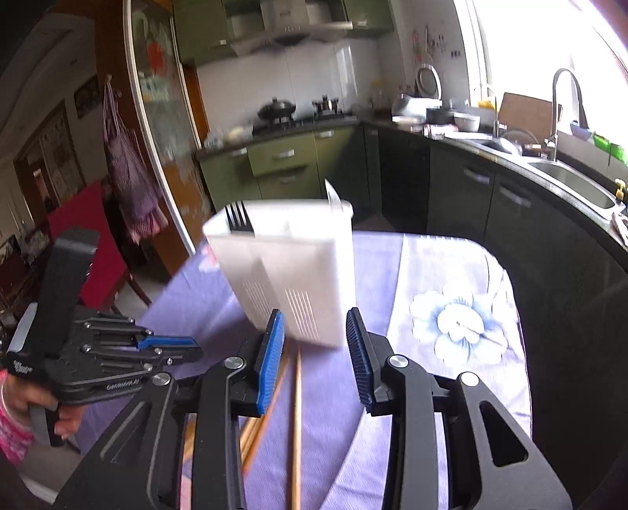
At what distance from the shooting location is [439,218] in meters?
1.020

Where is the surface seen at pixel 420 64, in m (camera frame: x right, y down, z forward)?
(0.867, -1.542, 1.305)

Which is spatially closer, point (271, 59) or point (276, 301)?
point (276, 301)

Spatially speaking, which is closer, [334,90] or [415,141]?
[415,141]

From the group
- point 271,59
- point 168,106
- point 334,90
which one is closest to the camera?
point 168,106

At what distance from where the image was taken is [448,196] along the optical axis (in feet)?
2.918

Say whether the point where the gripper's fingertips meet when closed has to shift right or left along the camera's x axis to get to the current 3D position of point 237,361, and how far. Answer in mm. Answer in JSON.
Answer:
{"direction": "left", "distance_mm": 27}

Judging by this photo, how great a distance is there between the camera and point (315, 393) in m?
0.237

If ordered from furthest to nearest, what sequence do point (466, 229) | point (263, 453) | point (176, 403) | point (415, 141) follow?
1. point (415, 141)
2. point (466, 229)
3. point (263, 453)
4. point (176, 403)

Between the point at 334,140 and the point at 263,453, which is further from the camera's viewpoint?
the point at 334,140

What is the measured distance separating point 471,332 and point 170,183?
5.040ft

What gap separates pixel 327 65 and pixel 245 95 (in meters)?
0.837

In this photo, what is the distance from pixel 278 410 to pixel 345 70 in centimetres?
255.4

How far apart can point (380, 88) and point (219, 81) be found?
1.555 m

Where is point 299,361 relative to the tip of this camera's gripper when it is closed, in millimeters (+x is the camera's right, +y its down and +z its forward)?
(-16, 86, 144)

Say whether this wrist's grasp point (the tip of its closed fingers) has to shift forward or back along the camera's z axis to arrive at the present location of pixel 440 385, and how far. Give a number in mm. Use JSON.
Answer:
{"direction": "back", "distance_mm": 60}

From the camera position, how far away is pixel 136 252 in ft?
6.595

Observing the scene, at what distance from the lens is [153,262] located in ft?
6.712

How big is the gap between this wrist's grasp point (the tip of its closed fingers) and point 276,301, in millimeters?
135

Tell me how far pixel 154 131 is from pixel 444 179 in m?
1.544

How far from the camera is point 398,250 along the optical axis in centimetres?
41.2

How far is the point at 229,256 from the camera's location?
23.8 centimetres

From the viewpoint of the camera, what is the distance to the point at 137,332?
0.576 feet

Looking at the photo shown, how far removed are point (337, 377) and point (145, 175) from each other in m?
1.402

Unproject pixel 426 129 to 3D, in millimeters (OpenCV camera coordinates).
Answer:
(532, -599, 911)

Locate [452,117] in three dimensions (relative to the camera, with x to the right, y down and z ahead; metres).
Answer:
(0.750, -0.756, 0.962)

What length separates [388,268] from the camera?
0.378 metres
